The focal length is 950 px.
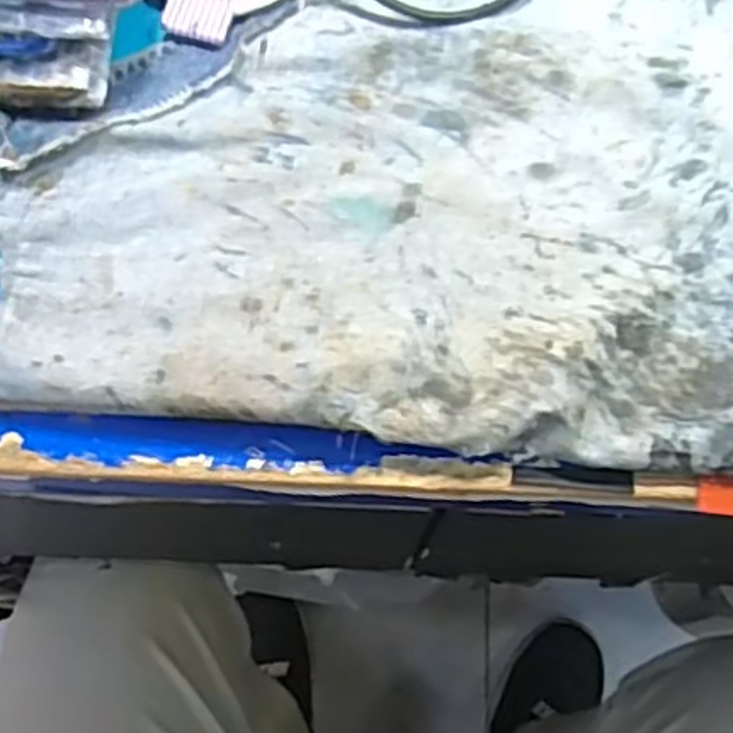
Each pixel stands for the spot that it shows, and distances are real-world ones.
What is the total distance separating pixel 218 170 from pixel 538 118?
0.393 ft

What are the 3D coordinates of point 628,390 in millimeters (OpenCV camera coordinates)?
(87, 8, 323)

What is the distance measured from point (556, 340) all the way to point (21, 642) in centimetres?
40.6

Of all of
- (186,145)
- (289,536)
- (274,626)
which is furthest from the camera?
(274,626)

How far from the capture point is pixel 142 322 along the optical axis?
326 millimetres

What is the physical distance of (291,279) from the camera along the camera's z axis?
33.5cm

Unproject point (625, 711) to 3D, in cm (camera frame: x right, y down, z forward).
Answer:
(15.9, 21.4, 60.3)

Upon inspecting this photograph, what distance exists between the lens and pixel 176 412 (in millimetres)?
315

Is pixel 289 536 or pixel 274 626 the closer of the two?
pixel 289 536

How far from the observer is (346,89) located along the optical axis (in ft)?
1.18

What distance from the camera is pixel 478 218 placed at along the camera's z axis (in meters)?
0.34

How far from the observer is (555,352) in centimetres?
31.7

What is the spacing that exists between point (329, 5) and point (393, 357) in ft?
0.48

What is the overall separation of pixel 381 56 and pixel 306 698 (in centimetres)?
79.8

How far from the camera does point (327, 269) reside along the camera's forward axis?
1.103 ft

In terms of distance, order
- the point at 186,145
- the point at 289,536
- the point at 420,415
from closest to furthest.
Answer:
the point at 420,415 < the point at 186,145 < the point at 289,536

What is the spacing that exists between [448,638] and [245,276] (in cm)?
81.7

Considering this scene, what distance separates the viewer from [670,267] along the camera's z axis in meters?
0.33

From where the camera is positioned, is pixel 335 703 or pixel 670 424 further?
pixel 335 703

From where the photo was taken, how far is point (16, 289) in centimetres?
32.7

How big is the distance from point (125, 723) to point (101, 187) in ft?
1.02

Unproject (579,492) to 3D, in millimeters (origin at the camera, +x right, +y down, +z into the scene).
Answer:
(70, 42, 321)

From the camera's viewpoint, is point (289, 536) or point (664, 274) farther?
point (289, 536)
